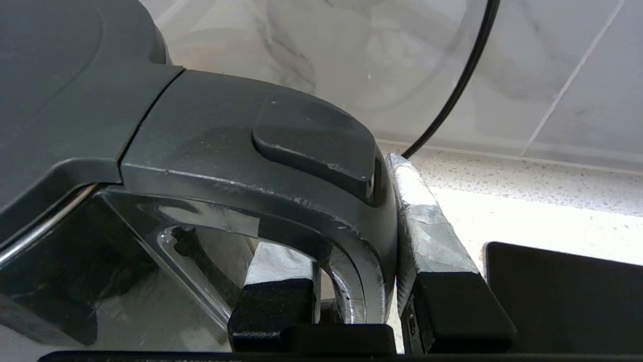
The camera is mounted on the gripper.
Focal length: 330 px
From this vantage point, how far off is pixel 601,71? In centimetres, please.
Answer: Estimated at 22.8 cm.
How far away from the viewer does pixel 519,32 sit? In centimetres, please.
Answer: Estimated at 21.9 cm.
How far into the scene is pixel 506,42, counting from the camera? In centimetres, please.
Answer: 22.6 cm, roughly.
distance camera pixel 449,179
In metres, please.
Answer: Roughly 0.328 m.
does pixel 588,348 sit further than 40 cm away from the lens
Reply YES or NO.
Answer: NO
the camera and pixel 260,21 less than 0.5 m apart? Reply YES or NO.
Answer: YES
